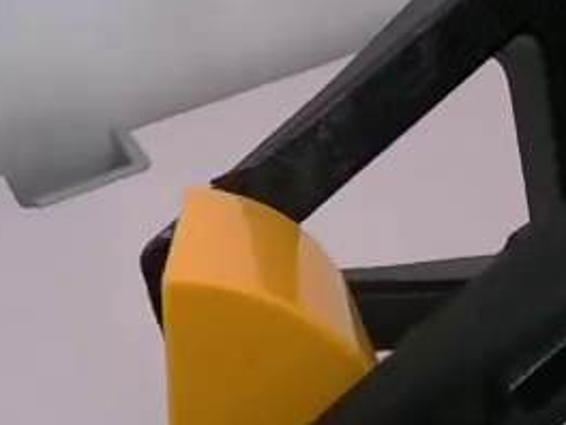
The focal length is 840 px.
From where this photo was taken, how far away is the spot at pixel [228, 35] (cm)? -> About 46.5 centimeters.
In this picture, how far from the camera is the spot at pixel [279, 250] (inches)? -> About 2.9 inches.
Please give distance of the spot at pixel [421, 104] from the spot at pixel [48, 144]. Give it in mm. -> About 372 millimeters.
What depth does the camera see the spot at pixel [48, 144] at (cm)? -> About 44.8 centimeters.
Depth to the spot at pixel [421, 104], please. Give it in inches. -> About 4.1 inches.
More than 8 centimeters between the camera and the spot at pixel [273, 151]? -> Yes.
